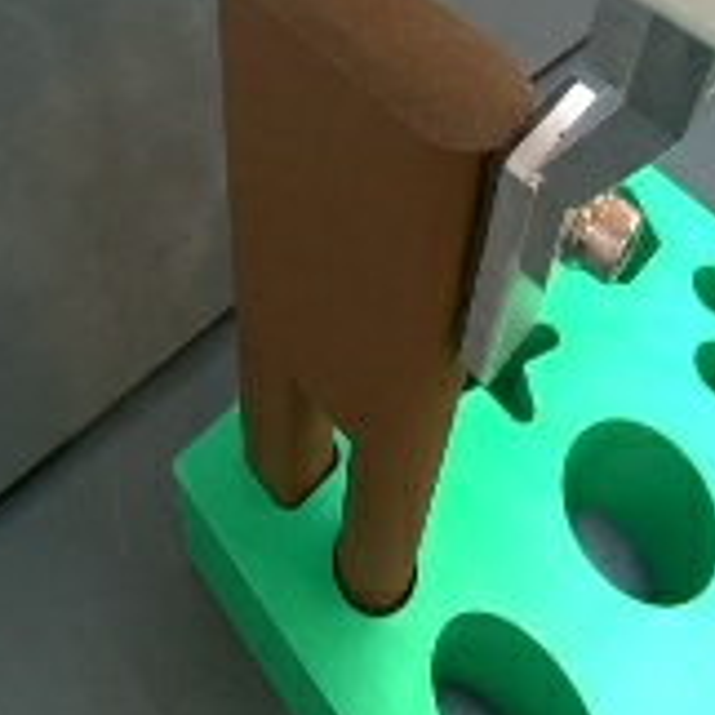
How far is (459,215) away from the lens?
0.116 meters

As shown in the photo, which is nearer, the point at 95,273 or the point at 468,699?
the point at 468,699

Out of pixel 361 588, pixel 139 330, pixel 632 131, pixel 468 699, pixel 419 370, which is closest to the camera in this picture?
pixel 632 131

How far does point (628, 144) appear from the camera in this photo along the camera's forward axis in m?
0.096

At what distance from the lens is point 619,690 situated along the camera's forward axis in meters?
0.211

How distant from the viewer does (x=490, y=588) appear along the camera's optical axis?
0.729 ft

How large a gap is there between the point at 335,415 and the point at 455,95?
0.247ft

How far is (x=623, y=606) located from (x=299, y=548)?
0.103 metres

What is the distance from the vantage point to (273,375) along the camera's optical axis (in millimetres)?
190

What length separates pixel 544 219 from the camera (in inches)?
4.28

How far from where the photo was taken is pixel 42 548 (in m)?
0.266

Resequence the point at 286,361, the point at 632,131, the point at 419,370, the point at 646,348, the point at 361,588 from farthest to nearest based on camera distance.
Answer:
the point at 646,348 → the point at 361,588 → the point at 286,361 → the point at 419,370 → the point at 632,131

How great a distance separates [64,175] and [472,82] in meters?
0.205

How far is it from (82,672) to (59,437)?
0.075 m

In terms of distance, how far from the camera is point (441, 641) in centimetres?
22.1

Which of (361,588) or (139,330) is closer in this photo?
(361,588)

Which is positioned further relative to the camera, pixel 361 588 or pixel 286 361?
pixel 361 588

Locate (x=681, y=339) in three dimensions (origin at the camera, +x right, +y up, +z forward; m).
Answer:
(0.127, 0.005, 0.278)

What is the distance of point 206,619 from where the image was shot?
0.259 m

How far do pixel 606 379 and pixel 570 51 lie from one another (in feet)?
0.883

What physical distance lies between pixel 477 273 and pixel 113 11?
211 mm

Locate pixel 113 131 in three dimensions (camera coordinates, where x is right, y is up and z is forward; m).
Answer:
(-0.100, 0.070, 0.279)

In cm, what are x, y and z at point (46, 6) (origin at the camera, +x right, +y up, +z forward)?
(-11.8, 10.0, 25.5)
